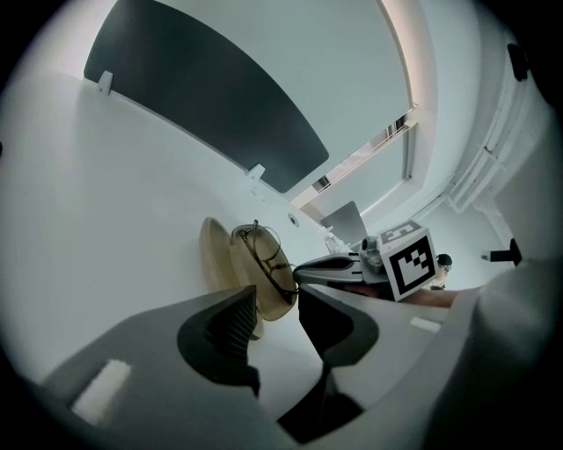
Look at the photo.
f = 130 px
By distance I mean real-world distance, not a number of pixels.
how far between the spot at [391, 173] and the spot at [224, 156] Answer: 135.2 centimeters
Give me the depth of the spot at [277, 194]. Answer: 53.9 centimeters
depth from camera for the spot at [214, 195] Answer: 26.1 centimeters
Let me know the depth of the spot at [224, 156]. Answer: 36.4 centimeters
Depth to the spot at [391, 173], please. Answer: 95.9 centimeters
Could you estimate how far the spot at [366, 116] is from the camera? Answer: 49.1 centimeters
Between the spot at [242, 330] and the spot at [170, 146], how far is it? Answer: 35.6 centimeters
